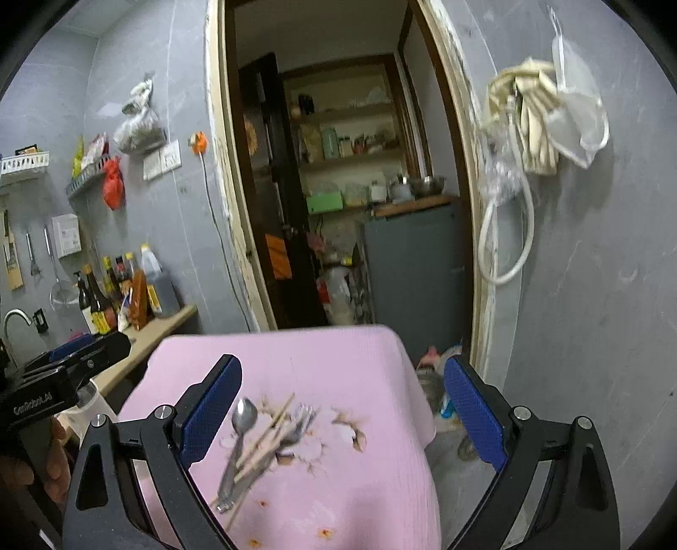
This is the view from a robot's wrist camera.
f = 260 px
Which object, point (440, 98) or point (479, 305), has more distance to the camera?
point (440, 98)
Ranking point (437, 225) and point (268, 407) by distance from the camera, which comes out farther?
point (437, 225)
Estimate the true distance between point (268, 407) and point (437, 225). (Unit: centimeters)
94.7
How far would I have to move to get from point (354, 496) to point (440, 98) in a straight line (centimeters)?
146.4
